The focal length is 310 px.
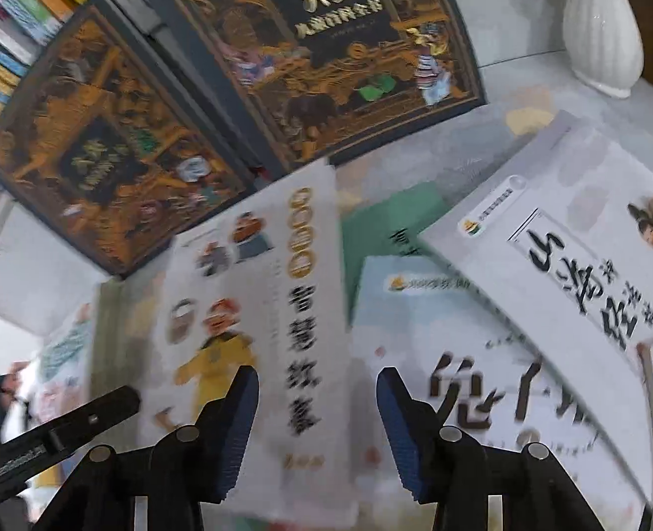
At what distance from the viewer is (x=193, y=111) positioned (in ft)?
0.627

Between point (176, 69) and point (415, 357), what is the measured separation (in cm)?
23.1

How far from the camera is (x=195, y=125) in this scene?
199 millimetres

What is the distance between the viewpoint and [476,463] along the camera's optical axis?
0.189ft

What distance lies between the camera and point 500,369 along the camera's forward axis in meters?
0.104

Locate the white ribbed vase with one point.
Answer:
(602, 18)

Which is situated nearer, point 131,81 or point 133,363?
point 131,81

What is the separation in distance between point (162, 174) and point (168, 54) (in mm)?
101

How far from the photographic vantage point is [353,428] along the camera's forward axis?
0.385 feet

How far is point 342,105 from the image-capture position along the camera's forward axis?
20.0cm

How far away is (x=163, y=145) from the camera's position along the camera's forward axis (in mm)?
202

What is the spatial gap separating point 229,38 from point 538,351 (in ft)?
0.790

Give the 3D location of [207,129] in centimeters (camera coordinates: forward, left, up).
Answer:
(20.5, 8.8, 10.4)

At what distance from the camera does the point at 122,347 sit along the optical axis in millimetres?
225

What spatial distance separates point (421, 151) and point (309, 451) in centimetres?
19.8

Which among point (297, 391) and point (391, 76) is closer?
point (297, 391)

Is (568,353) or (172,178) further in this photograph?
(172,178)

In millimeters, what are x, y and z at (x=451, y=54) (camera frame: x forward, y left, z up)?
(180, -96, 163)
